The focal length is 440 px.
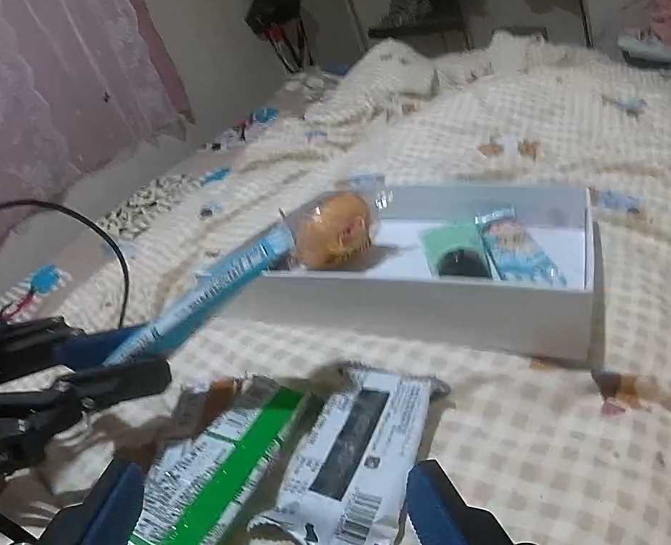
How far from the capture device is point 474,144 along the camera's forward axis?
0.532m

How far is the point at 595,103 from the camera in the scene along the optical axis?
1.622 ft

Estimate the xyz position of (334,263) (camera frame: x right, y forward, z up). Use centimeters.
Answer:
(0.0, 33.8, 0.7)

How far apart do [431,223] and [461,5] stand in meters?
2.507

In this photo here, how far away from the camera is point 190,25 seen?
5.549ft

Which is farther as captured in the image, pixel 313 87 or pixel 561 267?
pixel 313 87

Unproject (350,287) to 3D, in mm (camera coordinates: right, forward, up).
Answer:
(8, 248, -9)

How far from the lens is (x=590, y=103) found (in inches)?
19.59

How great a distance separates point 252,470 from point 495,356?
0.132 m

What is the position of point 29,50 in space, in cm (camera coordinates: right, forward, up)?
(-101.1, 114.7, 84.6)

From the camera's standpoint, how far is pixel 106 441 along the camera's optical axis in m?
0.209

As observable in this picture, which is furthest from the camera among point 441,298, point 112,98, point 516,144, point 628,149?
point 112,98

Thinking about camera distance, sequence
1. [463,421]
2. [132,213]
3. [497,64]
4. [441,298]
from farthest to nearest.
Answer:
[132,213] → [497,64] → [441,298] → [463,421]

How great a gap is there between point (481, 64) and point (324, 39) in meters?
1.692

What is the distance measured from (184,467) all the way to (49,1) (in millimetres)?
1764

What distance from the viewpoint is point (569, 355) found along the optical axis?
0.196 metres

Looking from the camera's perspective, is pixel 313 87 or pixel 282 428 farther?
pixel 313 87

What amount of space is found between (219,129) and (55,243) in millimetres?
911

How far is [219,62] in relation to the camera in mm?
1864

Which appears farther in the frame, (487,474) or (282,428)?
(282,428)

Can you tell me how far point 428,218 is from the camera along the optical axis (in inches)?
16.09

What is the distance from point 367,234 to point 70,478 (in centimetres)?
26.5

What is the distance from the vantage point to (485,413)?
183mm
